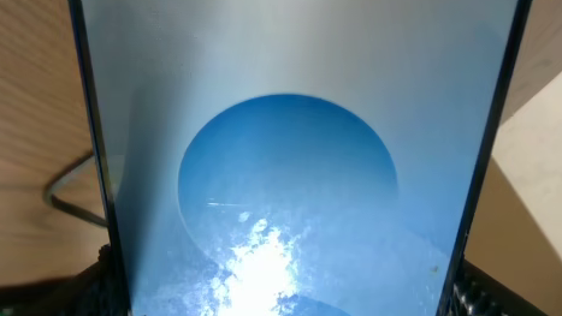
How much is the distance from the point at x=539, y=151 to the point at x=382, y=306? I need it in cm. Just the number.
82.3
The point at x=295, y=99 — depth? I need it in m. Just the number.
0.072
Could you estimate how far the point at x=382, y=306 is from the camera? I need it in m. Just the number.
0.091
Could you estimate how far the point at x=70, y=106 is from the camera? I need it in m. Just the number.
0.176
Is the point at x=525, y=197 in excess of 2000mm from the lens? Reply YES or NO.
NO
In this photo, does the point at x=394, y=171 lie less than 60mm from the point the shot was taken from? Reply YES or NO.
NO
